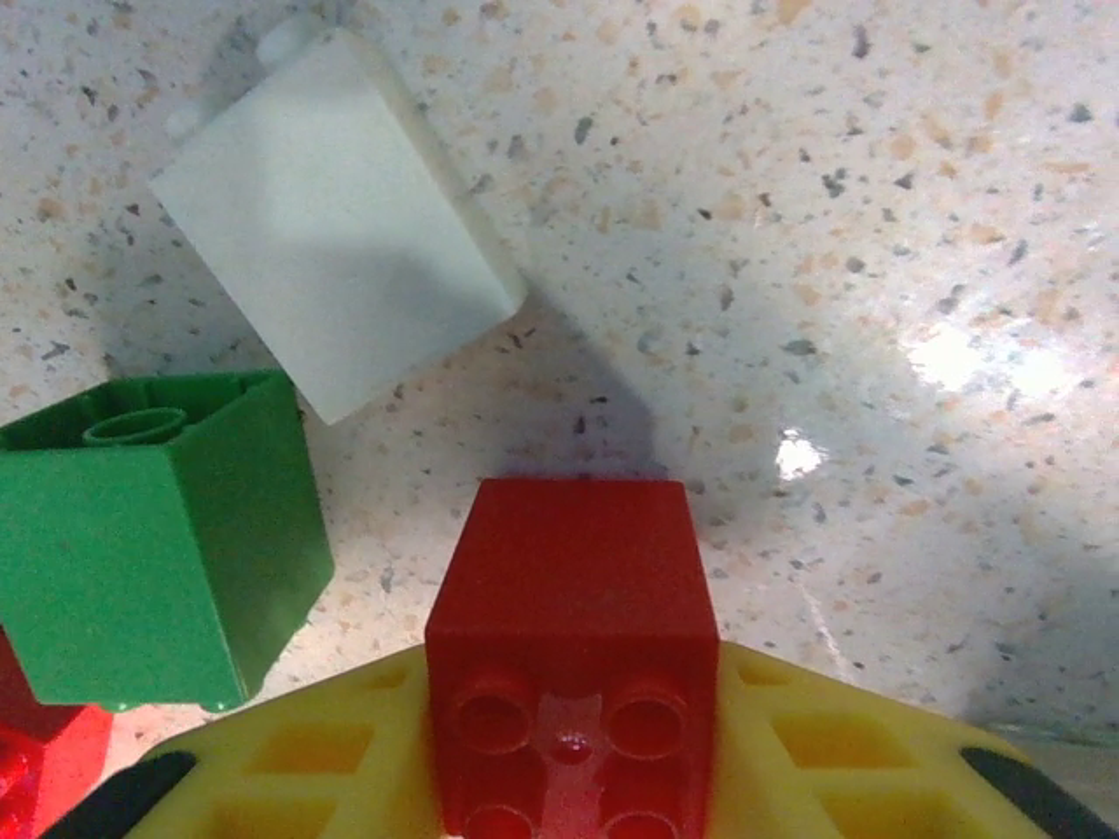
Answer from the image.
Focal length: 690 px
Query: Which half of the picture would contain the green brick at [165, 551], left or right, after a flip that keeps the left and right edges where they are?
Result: left
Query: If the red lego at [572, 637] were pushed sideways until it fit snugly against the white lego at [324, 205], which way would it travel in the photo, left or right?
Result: left
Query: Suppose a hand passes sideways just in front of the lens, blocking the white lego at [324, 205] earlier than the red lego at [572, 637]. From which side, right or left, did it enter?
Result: left
